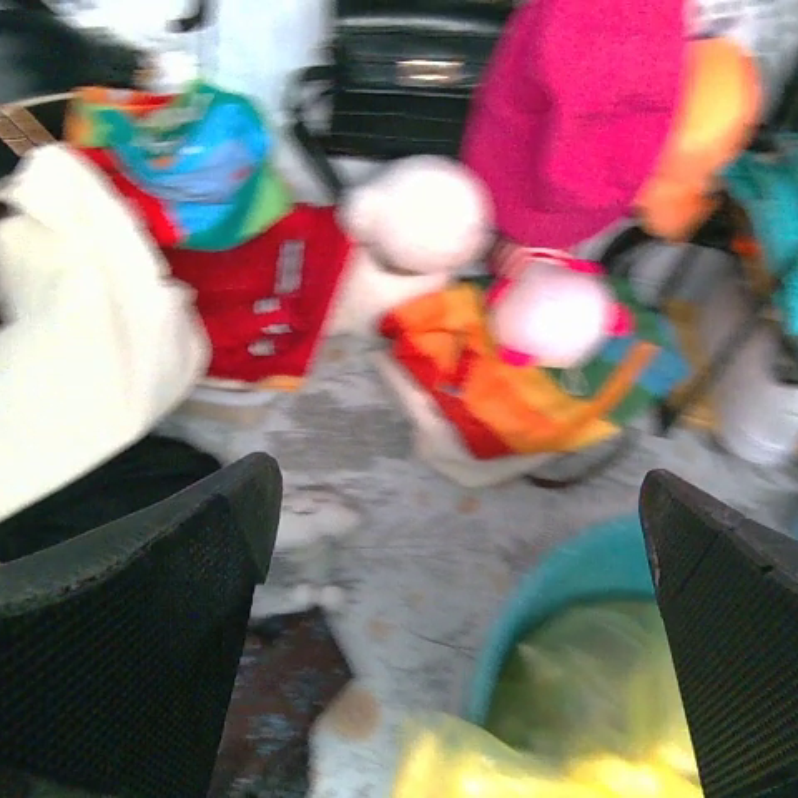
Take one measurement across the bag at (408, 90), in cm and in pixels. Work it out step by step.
Real span ≈ 11.7 cm
Edge pixels: (332, 61), (466, 113)
Span in pixels = sqrt((466 - 332)^2 + (113 - 61)^2) = 144 px
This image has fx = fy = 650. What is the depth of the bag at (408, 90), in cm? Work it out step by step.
Depth = focal length * real span / span in pixels = 650 * 11.7 / 144 = 52.8 cm
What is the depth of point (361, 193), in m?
0.584
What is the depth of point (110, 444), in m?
0.465
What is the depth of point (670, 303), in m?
0.804
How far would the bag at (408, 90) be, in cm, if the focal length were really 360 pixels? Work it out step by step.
Depth = focal length * real span / span in pixels = 360 * 11.7 / 144 = 29.2 cm
